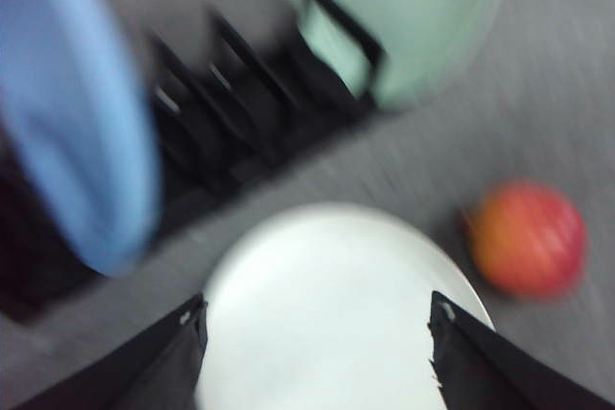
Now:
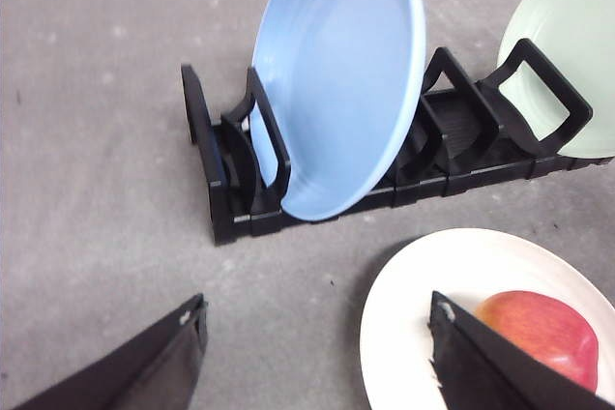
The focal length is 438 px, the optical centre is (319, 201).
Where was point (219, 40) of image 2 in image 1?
out of view
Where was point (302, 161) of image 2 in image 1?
[97, 201]
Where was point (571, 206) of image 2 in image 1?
[404, 158]
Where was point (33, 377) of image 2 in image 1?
out of view
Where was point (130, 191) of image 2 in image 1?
out of view
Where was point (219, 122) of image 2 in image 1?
out of view
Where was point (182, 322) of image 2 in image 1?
on the gripper
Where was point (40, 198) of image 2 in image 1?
out of view
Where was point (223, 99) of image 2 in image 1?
out of view
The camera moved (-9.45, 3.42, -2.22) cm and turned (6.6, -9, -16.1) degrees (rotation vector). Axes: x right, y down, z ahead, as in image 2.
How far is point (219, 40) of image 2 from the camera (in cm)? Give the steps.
Same point in image 1: out of view, so can't triangulate
Depth by eye ≈ 49.0 cm
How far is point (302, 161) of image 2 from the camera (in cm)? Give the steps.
Same point in image 1: (97, 201)
Lens distortion: small
Corrected for the turn = (97, 201) rotated by (-6.6, 9, 16.1) degrees = (178, 201)
Parallax in x = 178 − 302 = -124 px
Pixels from centre = 178 − 319 = -141 px
Depth = (focal length × move right − pixels from centre × move ahead) ÷ parallax = (438 × (-9.45) − (-141) × (-2.22)) ÷ (-124) = (-4139.1 − 313.02) ÷ (-124) = -4452.12 ÷ (-124) = 35.9 cm
